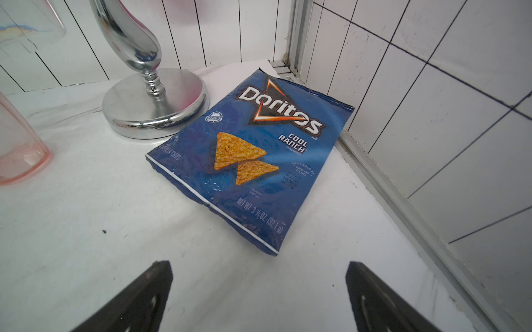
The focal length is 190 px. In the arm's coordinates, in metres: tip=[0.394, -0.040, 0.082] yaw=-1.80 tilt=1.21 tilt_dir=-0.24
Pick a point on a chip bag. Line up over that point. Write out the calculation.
Chip bag: at (253, 161)
Spot straight below the gripper: (260, 298)
Offset right in the picture ≈ -0.009 m
Offset up in the picture ≈ 0.119 m
Picture right, in the arm's axes = (cos(yaw), sin(yaw)) = (cos(-1.80), sin(-1.80)) = (-0.227, -0.974)
Picture up, in the arm's axes = (-sin(yaw), cos(yaw)) = (0.974, -0.227)
Move = offset right · picture right + offset up · picture up = -0.009 · (-0.227, -0.974) + 0.119 · (0.974, -0.227) = (0.118, -0.018) m
Target = tip + move = (0.394, -0.040) + (0.118, -0.018) = (0.512, -0.058) m
Distance to move = √(0.118² + (-0.018)²) = 0.119 m
Lined up already (within 0.02 m)? 0.119 ≥ 0.02, so no
